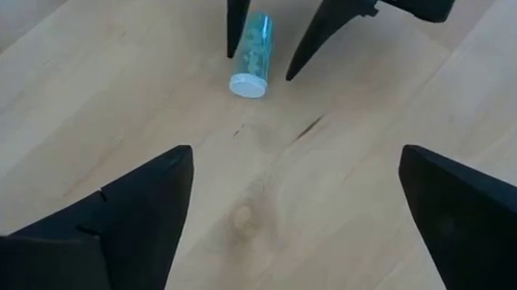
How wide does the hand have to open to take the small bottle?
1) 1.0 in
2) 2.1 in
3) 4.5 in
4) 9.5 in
1)
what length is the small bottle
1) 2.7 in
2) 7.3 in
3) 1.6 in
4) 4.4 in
1)
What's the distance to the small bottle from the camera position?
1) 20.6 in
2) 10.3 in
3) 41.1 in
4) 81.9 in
2)
